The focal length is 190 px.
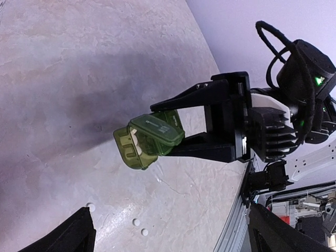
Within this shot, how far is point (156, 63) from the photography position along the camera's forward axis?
0.317 metres

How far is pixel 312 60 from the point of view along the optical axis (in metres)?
0.147

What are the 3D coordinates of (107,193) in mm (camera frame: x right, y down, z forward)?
(-64, 70, 178)

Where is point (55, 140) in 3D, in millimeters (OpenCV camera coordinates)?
(-105, 12, 149)

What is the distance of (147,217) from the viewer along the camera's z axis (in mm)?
210

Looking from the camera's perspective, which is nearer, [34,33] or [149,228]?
[34,33]

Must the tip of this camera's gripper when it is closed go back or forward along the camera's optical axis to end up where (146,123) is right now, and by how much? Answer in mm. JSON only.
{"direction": "forward", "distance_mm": 55}

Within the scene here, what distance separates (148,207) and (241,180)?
0.401m

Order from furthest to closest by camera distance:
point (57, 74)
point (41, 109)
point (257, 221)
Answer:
point (57, 74)
point (41, 109)
point (257, 221)

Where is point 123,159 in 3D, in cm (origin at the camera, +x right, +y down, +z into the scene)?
(-3.8, 2.7, 15.0)

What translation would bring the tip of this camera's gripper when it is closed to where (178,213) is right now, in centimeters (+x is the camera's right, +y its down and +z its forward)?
(1.3, 8.0, 16.3)

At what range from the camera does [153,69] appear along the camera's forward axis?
304 millimetres

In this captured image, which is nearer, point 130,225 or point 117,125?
point 130,225

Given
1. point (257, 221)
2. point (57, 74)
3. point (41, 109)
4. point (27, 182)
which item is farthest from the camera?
point (57, 74)

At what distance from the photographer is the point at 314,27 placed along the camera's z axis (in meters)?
0.462

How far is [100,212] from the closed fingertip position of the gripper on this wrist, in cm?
10.5

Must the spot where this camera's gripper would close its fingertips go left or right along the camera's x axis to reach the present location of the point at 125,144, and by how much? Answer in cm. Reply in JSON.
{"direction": "left", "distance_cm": 3.6}

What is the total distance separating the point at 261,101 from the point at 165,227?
0.197 meters

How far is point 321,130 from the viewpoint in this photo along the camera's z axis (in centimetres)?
20.2

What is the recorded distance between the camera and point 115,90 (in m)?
0.226

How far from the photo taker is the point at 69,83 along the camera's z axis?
0.572ft

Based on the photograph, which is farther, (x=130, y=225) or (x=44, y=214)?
(x=130, y=225)

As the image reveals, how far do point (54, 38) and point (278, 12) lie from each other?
717 mm

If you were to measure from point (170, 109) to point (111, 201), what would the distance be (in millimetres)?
115

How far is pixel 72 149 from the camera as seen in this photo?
0.161 meters

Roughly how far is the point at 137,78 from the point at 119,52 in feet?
0.155

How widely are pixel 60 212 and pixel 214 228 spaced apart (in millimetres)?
301
